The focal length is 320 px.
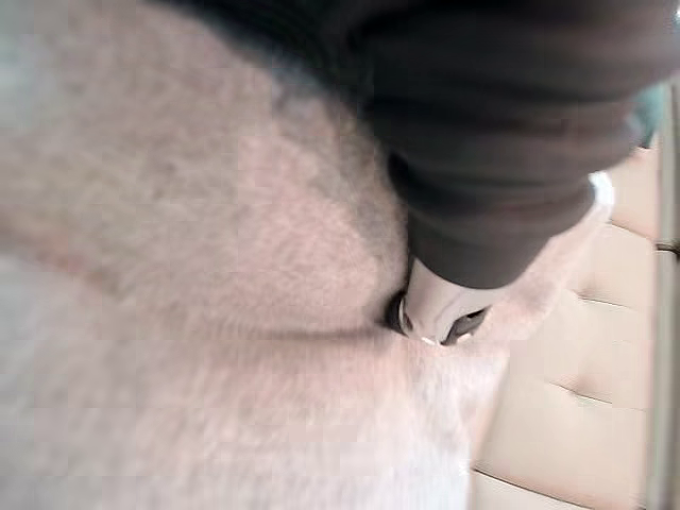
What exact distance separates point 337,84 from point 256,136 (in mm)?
19

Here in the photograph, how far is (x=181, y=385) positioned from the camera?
0.218ft

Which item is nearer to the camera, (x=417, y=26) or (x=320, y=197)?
(x=417, y=26)

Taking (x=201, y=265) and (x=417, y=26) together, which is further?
(x=201, y=265)

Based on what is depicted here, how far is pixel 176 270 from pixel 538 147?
7.0 cm

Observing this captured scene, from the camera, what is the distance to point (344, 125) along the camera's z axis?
0.222 feet

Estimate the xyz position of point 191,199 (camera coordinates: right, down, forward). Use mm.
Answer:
(-31, -12, 63)

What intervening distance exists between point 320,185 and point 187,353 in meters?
0.046

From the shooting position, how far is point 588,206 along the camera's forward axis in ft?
0.209

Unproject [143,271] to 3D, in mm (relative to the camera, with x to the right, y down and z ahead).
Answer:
(-41, 2, 64)

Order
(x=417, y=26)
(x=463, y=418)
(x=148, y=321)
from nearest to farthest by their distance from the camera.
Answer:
(x=417, y=26) < (x=148, y=321) < (x=463, y=418)

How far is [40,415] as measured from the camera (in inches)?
2.06

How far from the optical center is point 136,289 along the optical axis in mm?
64

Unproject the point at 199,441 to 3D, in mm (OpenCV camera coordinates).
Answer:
(-31, 37, 66)

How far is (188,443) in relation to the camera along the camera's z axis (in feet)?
0.213

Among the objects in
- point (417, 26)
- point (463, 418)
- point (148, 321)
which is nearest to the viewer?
point (417, 26)

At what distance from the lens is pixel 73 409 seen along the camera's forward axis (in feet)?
0.181

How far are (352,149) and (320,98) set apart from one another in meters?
0.012

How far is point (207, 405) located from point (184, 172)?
0.158 feet

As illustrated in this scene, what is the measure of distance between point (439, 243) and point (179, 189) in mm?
55

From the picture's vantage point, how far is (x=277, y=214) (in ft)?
0.228

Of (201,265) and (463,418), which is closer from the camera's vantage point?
(201,265)

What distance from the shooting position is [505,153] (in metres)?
0.051
